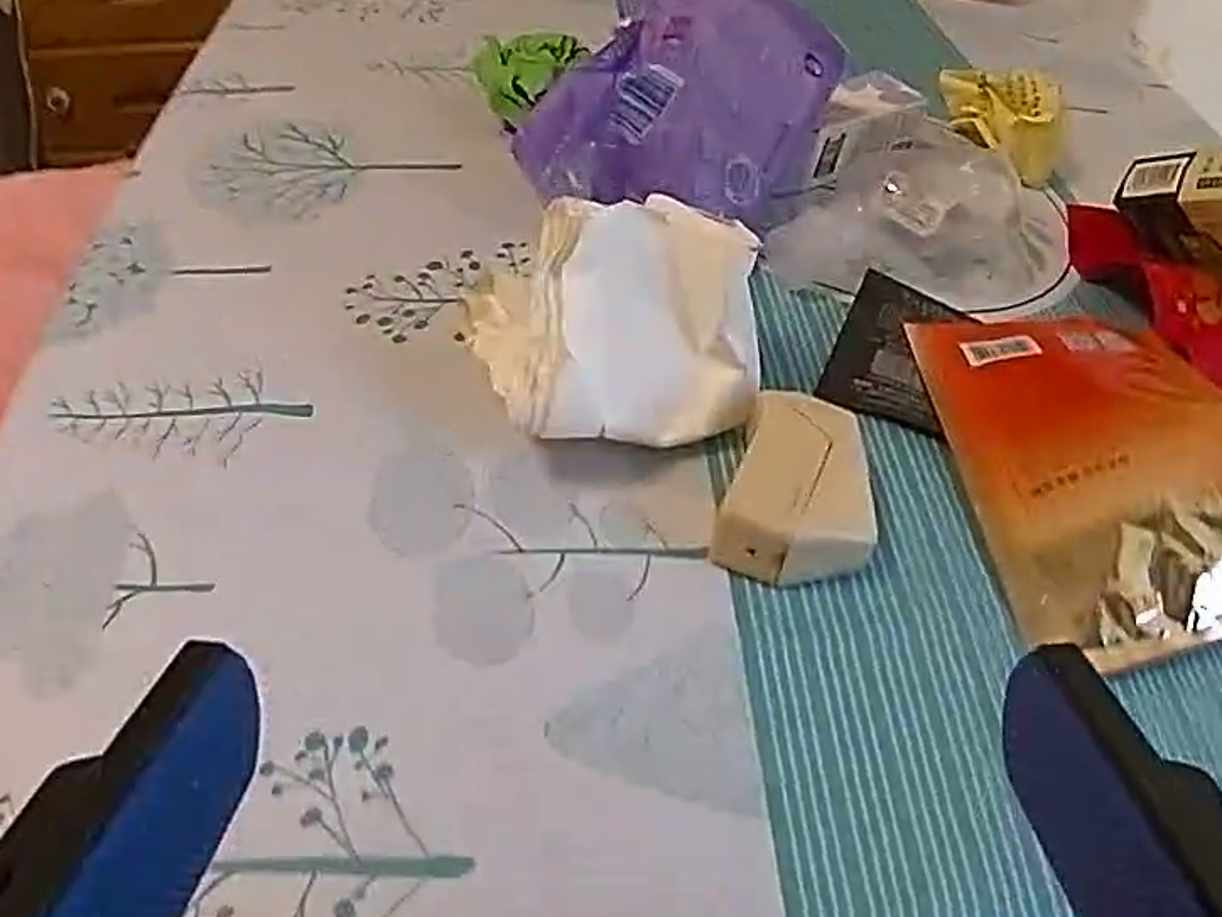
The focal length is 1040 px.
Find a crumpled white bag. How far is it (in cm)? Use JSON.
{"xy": [638, 336], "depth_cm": 32.0}
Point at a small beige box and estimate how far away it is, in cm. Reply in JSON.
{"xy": [790, 497], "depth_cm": 29.8}
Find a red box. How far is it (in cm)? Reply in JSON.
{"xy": [1212, 303], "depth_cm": 40.6}
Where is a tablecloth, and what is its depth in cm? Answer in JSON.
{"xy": [321, 522], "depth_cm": 30.4}
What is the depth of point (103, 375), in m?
0.34
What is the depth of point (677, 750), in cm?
25.8
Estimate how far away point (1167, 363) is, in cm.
35.9
